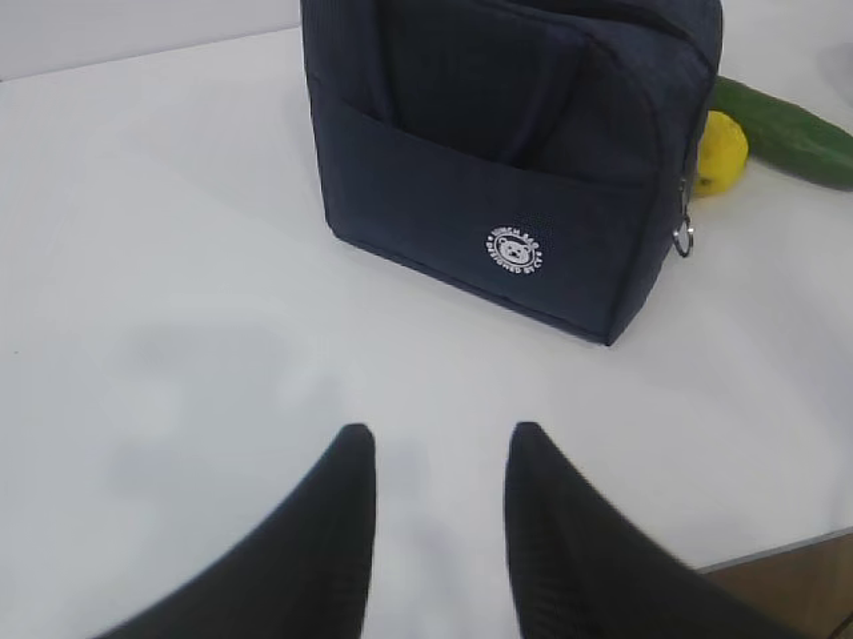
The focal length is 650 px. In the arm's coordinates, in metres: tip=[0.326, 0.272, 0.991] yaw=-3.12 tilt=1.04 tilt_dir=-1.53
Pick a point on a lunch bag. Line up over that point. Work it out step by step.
Lunch bag: pixel (507, 148)
Going straight down, the gripper lands: below the picture
Offset right in the picture ≈ 0.033 m
Offset up in the picture ≈ 0.215 m
Picture right, in the arm's axes = (cos(yaw), sin(yaw)) = (cos(-3.12), sin(-3.12)) = (-1.000, -0.022)
Picture up, in the arm's axes = (-sin(yaw), cos(yaw)) = (0.022, -1.000)
Move = offset right * picture right + offset up * picture up = 0.033 * (-1.000, -0.022) + 0.215 * (0.022, -1.000) = (-0.028, -0.216) m
Goal = tip + move = (0.326, 0.272) + (-0.028, -0.216) = (0.298, 0.056) m
Distance to move = sqrt((-0.028)^2 + (-0.216)^2) = 0.218 m
Already lined up (within 0.02 m)? 0.218 >= 0.02, so no
